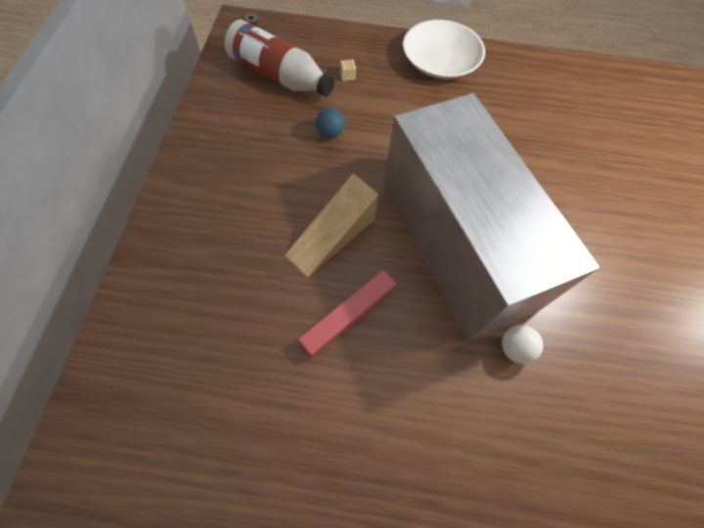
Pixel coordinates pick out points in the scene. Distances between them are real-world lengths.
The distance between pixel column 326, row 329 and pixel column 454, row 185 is 0.212 m.
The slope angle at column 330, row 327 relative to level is 0°.
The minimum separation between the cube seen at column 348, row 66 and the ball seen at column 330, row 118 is 0.090 m.
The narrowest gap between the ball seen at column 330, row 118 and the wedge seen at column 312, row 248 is 0.101 m.
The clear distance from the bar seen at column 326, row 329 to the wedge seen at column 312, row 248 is 0.059 m.
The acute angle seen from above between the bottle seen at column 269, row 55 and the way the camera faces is 61°.
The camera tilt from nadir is 25°.
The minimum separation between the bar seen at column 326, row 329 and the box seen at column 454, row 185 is 0.053 m.
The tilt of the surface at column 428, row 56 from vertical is 90°.
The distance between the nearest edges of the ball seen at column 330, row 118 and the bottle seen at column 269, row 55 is 0.031 m.
